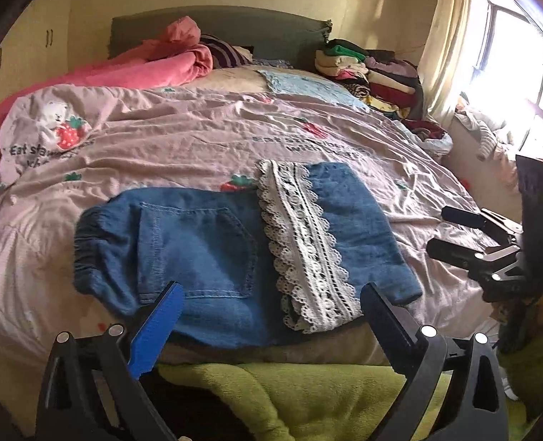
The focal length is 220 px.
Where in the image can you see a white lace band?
[303,246]

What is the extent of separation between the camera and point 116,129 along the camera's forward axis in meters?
0.35

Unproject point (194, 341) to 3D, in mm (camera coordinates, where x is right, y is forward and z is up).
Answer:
(-59, 141, -92)

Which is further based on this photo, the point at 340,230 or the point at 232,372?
the point at 340,230

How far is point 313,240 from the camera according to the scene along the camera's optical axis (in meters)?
0.22

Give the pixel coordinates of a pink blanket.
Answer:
(160, 68)

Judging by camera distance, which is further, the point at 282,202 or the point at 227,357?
the point at 282,202

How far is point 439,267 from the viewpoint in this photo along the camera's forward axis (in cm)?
24.4

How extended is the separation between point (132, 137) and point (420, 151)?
770mm

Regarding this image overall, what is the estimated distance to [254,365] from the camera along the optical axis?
0.479ft

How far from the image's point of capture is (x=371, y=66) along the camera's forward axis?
4.572 ft

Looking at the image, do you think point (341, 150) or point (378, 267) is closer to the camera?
point (378, 267)

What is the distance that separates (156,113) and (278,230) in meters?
0.42

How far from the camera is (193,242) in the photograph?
0.634 feet

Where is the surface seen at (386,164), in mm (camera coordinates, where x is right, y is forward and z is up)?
(260, 435, 127)

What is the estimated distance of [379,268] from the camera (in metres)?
0.23

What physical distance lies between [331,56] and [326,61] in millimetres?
75

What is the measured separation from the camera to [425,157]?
0.53 metres

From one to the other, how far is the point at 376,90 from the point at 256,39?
1150 mm
